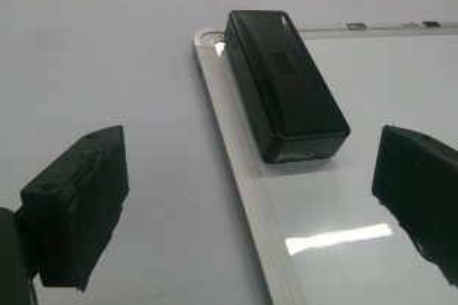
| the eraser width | 5.4 cm |
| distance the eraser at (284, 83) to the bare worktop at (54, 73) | 16.6 cm |
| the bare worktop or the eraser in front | the eraser |
